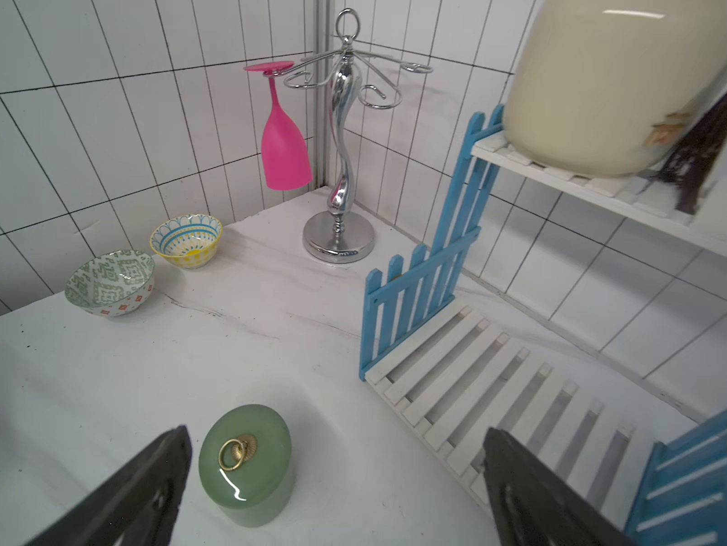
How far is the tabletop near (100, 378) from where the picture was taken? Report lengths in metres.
The range from the camera to the tabletop near (100, 378) is 0.376 m.

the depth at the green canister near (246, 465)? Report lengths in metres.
The image puts the green canister near (246, 465) at a depth of 0.252 m.

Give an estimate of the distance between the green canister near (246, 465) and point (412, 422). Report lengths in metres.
The segment joining the green canister near (246, 465) and point (412, 422) has a length of 0.201 m.

